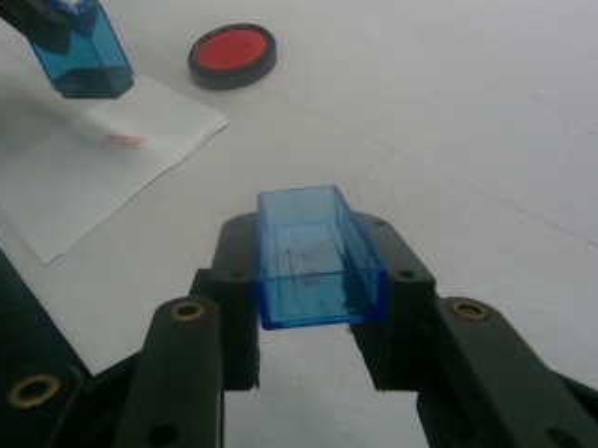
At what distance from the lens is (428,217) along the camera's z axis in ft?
0.71

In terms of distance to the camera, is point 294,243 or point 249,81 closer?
point 294,243

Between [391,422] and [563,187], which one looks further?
[563,187]

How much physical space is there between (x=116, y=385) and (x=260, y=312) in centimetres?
2.9

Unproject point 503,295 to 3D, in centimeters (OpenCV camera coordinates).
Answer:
(9.1, 3.2, 18.9)

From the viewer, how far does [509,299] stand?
18.8 cm

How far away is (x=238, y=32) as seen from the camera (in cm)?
32.0

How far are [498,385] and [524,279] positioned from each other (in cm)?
15.6

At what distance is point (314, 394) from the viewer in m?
0.17

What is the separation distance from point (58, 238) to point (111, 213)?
0.111 ft

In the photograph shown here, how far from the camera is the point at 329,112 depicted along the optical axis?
0.889 feet

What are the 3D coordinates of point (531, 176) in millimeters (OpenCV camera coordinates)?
(123, -25, 225)

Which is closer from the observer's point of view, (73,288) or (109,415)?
(109,415)

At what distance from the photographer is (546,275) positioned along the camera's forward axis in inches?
7.58

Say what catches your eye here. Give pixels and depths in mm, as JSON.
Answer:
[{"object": "paper", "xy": [101, 163], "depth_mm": 268}, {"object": "cap", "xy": [316, 271], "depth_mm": 82}]

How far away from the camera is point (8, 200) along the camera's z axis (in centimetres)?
25.6

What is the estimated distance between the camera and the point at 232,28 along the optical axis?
324 mm

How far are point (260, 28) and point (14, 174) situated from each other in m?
0.21
